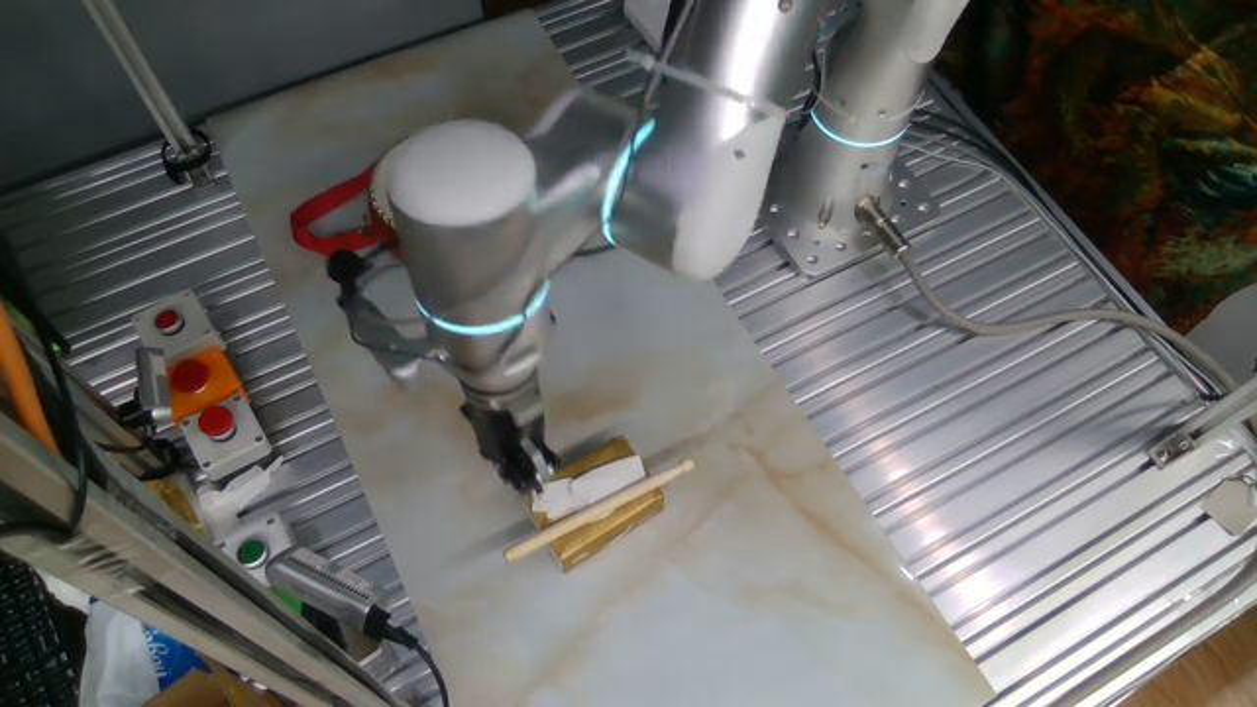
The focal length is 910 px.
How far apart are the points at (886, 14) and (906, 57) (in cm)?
6.1
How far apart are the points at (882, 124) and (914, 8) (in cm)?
18.1
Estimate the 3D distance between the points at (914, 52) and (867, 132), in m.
0.13
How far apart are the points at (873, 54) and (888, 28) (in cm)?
4.0
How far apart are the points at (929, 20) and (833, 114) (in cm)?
17.9
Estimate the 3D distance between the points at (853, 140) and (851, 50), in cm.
12.3
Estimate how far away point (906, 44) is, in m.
0.94
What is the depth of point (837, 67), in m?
1.01
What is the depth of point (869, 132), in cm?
106.3
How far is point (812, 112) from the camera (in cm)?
109.6
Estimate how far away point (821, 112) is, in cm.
107.5
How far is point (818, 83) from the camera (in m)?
1.06
